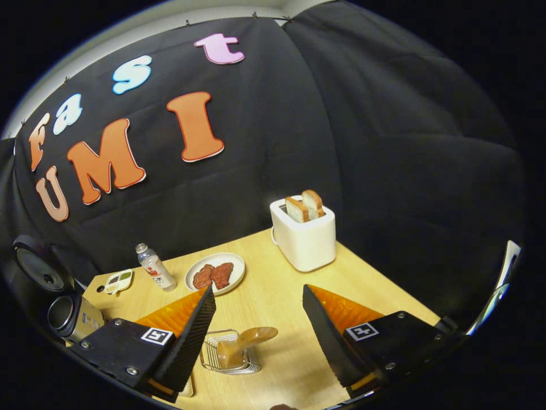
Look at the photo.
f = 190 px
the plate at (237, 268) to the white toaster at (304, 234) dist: 24.9 centimetres
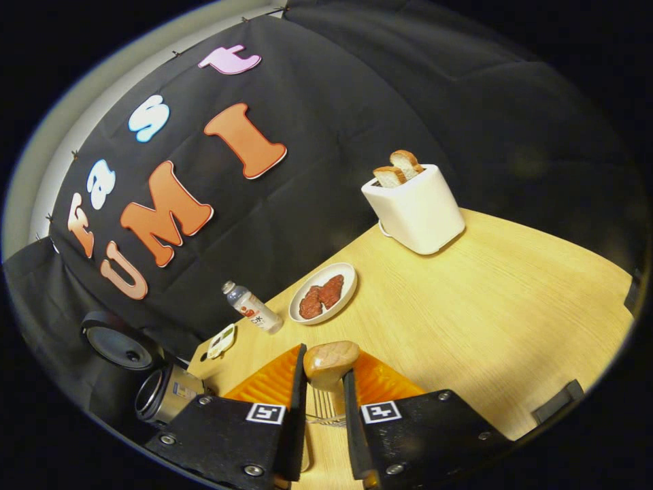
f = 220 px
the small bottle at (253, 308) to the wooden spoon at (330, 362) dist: 44.6 centimetres
